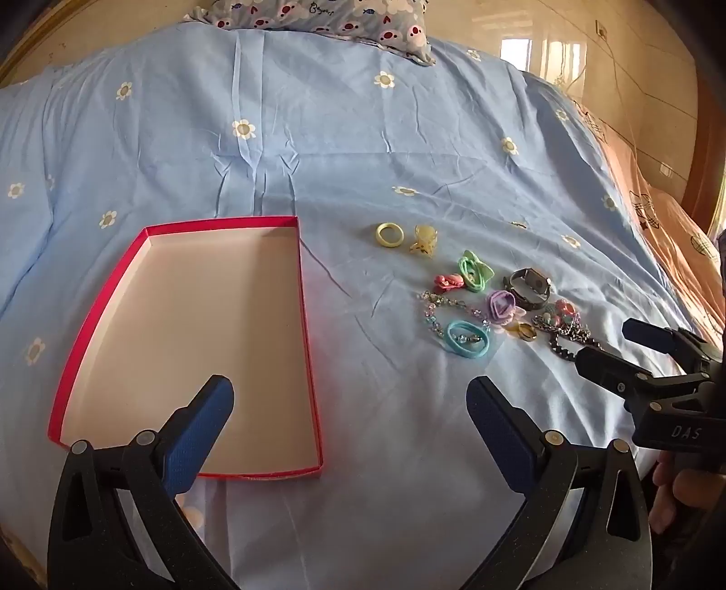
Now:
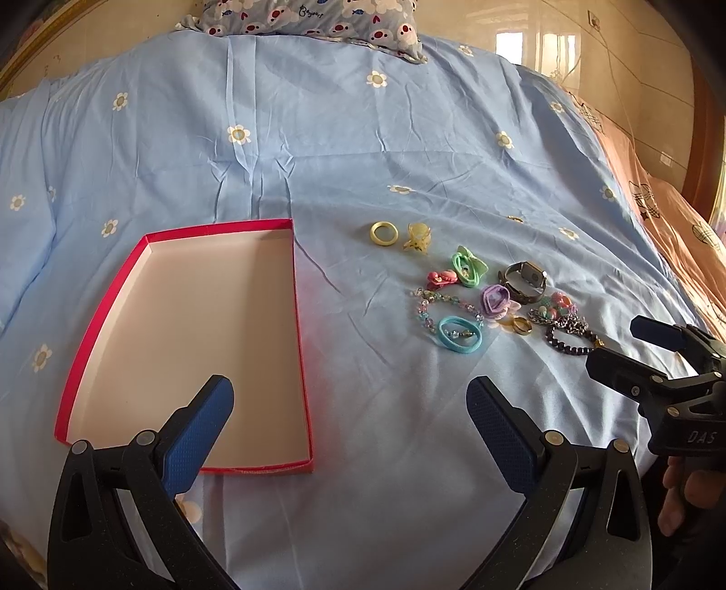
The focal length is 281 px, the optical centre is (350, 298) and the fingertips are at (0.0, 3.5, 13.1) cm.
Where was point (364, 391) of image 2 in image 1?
[372, 395]
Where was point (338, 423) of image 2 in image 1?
[347, 428]
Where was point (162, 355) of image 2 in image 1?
[162, 353]
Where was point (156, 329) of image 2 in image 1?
[156, 325]
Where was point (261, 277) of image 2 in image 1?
[265, 275]
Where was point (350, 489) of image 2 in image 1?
[358, 496]
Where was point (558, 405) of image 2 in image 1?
[563, 412]
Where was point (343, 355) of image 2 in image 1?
[351, 358]
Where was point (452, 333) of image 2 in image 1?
[459, 338]
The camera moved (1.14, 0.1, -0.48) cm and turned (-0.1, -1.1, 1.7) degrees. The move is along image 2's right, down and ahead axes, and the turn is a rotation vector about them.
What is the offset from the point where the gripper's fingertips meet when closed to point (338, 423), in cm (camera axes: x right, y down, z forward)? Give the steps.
Same point in image 1: (347, 428)
Lens distortion: small
Corrected for the turn = (347, 428) rotated by (0.1, 1.1, -1.7) degrees = (356, 427)
Disparity in x = 356 - 338 = 18 px
Pixels from centre = 356 - 350 = 6 px
Depth = (focal length × move right - pixels from centre × move ahead) / disparity = (281 × 1.14 - 6 × (-0.48)) / 18 = (320.34 - (-2.88)) / 18 = 323.22 / 18 = 18.0 cm
Right of the camera ≈ -0.8 cm
Down from the camera ≈ 8.6 cm
From the fingertips = (right, down, depth) - fingertips = (-0.8, 8.6, 18.0) - (0.0, 3.5, 13.1) = (-0.8, 5.1, 4.9) cm
Between the fingers? no
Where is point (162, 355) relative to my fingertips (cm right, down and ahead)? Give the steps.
Same point in image 1: (162, 353)
Lens distortion: too large to triangulate
Depth ≈ 20.7 cm
Right of the camera ≈ -16.9 cm
Down from the camera ≈ 5.1 cm
From the fingertips = (right, down, depth) - fingertips = (-16.9, 5.1, 20.7) - (0.0, 3.5, 13.1) = (-16.9, 1.6, 7.6) cm
Between the fingers? no
